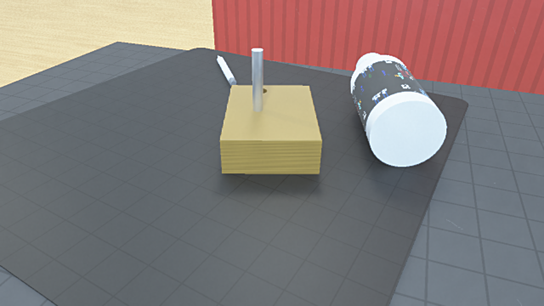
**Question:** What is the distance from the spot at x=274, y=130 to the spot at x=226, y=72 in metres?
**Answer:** 0.184 m

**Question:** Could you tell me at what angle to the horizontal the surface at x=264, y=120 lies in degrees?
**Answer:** 0°

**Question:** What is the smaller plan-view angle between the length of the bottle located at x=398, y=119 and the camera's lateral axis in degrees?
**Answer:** 88°

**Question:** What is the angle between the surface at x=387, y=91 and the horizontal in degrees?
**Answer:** 29°

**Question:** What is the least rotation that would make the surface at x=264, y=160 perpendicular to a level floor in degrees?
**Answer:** 0°

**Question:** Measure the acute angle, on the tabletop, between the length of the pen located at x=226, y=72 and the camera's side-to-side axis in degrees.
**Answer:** 74°

